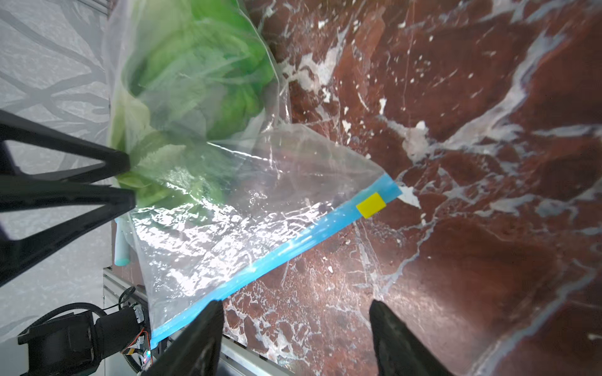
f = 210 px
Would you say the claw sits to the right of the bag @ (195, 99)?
Yes
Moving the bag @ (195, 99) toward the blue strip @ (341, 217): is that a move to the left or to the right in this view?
Right
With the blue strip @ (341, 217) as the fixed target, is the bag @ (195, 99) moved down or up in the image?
Down
